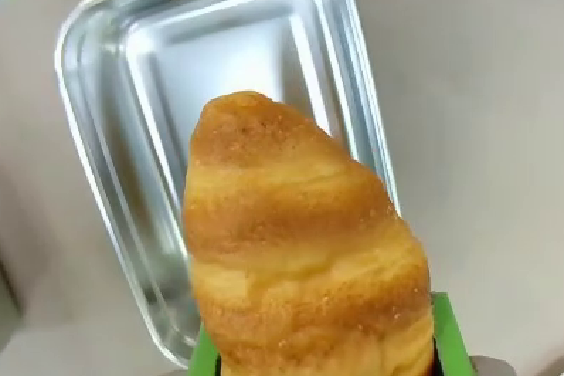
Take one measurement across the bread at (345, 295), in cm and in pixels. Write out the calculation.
Real size ≈ 5.3 cm
Opposite edges: (200, 316), (429, 284)
Size in pixels = √((429 - 200)² + (316 - 284)²) = 231 px
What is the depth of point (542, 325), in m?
0.291
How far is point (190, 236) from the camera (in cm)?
11.3
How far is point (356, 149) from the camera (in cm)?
25.5
